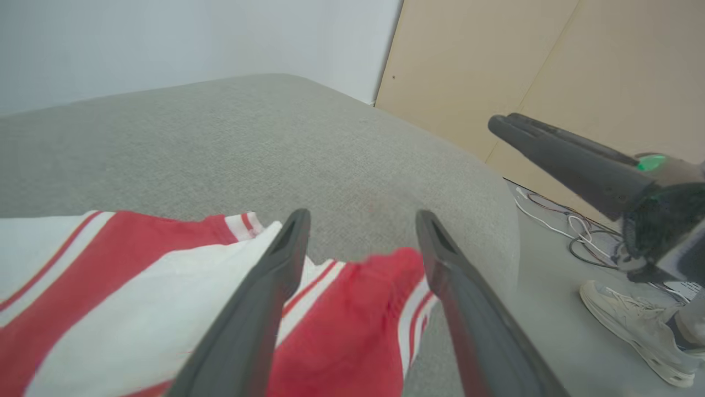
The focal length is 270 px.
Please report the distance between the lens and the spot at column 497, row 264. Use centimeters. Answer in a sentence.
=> The range from the camera to the spot at column 497, row 264 is 24.6 centimeters.
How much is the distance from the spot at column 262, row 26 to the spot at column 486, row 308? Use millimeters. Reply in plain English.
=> Straight-line distance, the spot at column 262, row 26 to the spot at column 486, row 308: 748 millimeters.
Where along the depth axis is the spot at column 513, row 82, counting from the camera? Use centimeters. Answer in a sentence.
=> The spot at column 513, row 82 appears at a camera distance of 95.1 centimeters.
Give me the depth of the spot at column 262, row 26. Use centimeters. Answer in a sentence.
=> In camera coordinates, the spot at column 262, row 26 has a depth of 61.0 centimeters.
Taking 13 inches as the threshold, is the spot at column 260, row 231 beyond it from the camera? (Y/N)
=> N.
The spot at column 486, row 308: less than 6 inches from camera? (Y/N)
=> Y.
